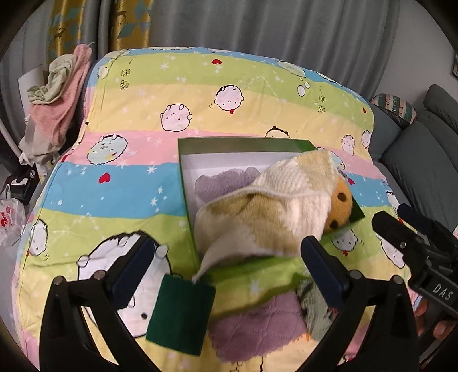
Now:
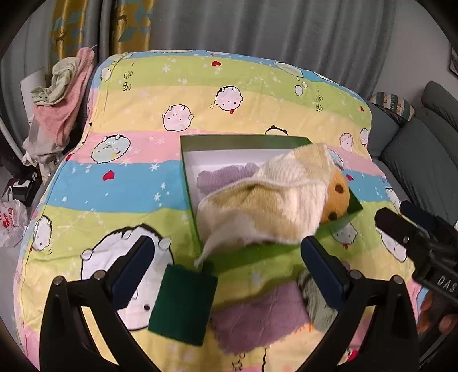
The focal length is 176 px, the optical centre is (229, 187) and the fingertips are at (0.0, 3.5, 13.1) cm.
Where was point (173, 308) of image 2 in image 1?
[170, 318]
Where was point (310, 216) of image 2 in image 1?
[312, 228]
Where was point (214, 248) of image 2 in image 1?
[212, 263]
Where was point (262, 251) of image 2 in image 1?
[262, 261]
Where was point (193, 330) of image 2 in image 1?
[190, 340]
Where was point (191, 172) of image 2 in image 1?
[189, 177]
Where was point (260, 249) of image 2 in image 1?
[259, 260]
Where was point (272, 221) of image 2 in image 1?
[272, 232]
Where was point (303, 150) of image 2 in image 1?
[307, 157]
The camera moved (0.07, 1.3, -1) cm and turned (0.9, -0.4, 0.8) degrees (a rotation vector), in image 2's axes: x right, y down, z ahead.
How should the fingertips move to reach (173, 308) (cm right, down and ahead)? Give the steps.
Same point in image 1: (170, 318)
Lens distortion: too large to triangulate
Depth ≈ 14.8 cm
Right of the camera ≈ -6.0 cm
Down from the camera ≈ 13.0 cm
Offset = (right, down, depth) - fingertips = (-6.0, 13.0, 14.8) - (0.0, 3.5, 13.1) = (-6.0, 9.5, 1.7) cm
Would the fingertips close on that exact spot? no
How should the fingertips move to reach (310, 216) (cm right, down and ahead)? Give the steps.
Same point in image 1: (312, 228)
Lens distortion: too large to triangulate
Depth ≈ 17.1 cm
Right of the camera ≈ 8.6 cm
Down from the camera ≈ 3.1 cm
Offset = (right, down, depth) - fingertips = (8.6, 3.1, 17.1) - (0.0, 3.5, 13.1) = (8.6, -0.4, 4.0) cm
Would the fingertips close on that exact spot? no
